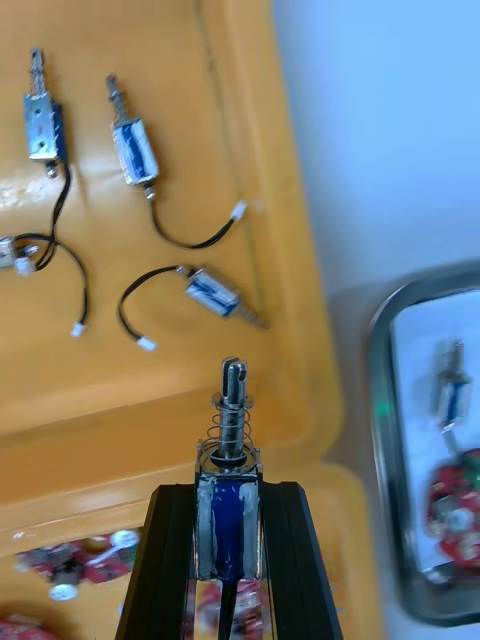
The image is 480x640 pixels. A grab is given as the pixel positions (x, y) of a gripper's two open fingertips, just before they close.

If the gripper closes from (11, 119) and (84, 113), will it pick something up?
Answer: Yes

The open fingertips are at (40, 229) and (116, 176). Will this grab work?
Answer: No

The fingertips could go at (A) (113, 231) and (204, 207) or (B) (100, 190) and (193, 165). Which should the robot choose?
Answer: B

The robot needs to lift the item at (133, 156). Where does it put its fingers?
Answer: [[100, 150], [169, 131]]

